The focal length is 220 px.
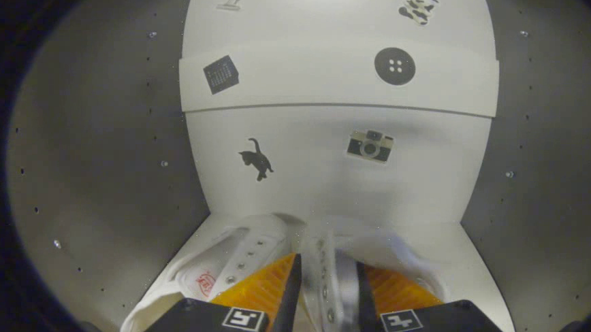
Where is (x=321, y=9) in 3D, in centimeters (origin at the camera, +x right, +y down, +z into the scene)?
(1.7, -17.3, 16.3)

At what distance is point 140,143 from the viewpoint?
0.177m

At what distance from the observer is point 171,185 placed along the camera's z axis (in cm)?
22.3

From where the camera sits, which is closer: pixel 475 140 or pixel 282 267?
pixel 282 267

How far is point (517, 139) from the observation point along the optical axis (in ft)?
0.413

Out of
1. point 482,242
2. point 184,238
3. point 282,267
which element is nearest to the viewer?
point 282,267

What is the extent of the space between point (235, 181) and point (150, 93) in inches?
6.00

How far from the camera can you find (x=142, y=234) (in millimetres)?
171

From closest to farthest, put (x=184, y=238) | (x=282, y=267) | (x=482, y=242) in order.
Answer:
(x=282, y=267) < (x=482, y=242) < (x=184, y=238)

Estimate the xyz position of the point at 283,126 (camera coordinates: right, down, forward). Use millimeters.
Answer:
(-12, -45, 219)

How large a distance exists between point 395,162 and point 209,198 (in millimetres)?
236

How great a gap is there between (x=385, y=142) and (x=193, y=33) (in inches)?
10.12

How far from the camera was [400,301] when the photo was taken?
7.6cm

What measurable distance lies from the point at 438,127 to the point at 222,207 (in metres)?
0.282

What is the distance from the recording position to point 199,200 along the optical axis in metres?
0.274

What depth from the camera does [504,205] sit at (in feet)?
0.466

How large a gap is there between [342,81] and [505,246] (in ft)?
0.805

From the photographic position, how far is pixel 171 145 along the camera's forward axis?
8.73 inches

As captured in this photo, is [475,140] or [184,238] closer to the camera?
[475,140]

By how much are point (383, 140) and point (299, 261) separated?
0.149 m

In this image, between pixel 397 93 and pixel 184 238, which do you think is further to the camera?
pixel 184 238

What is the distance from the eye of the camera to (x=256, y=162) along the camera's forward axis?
243 mm

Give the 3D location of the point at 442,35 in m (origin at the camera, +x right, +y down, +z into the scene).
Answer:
(0.135, -0.151, 0.145)
